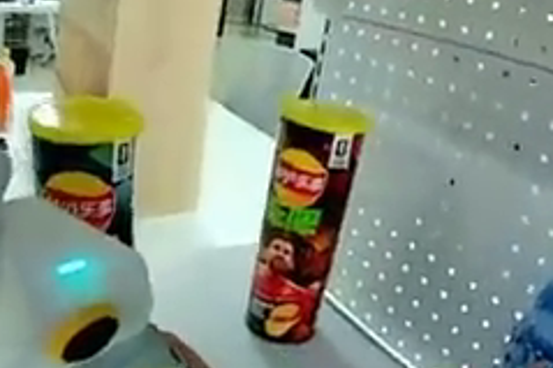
Operator: will need to grip the red chip can at (320, 142), how wide is it
I need it in centimetres.
Robot: ~5.8 cm.
Operator: Which is nearer to the camera, would you say: the red chip can at (320, 142) or the yellow-lidded can at (82, 135)?
Robot: The yellow-lidded can.
Operator: Please determine how far apart the red chip can at (320, 142) and the yellow-lidded can at (82, 135) are. I need it in centimetres.
Robot: ~17.2 cm.
